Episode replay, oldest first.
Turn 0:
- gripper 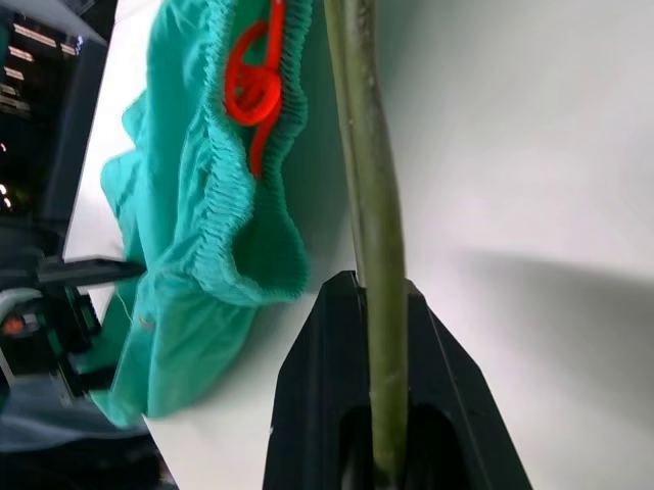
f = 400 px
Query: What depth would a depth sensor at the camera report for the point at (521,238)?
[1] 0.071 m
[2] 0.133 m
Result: [2]
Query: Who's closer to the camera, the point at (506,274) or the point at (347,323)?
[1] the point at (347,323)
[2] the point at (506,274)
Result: [1]
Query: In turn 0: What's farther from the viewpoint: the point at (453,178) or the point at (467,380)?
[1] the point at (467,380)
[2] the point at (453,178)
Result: [2]
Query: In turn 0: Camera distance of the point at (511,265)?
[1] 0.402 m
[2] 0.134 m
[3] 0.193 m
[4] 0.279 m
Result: [2]
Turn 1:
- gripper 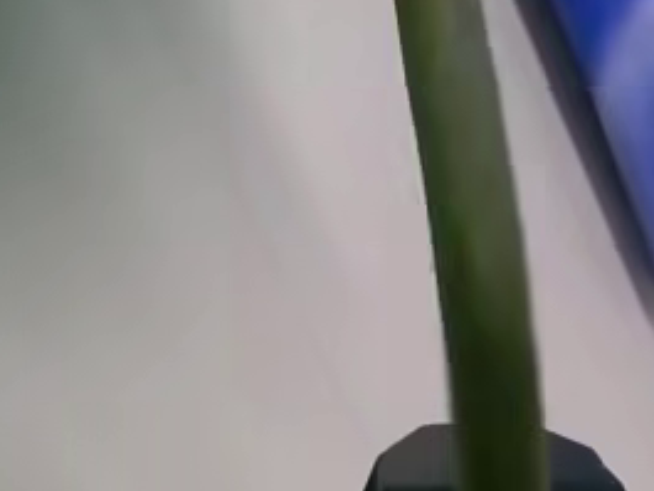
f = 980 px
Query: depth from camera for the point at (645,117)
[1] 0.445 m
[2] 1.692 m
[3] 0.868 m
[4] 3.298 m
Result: [1]
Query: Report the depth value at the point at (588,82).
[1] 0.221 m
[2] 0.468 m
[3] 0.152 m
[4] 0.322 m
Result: [2]
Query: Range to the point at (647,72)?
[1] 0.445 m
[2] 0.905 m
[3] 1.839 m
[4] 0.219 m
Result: [1]
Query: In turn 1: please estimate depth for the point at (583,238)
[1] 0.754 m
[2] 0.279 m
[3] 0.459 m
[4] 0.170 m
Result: [3]
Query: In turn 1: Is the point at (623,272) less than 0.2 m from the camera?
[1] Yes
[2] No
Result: [2]
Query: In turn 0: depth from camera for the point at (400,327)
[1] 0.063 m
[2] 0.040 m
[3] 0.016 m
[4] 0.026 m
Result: [1]
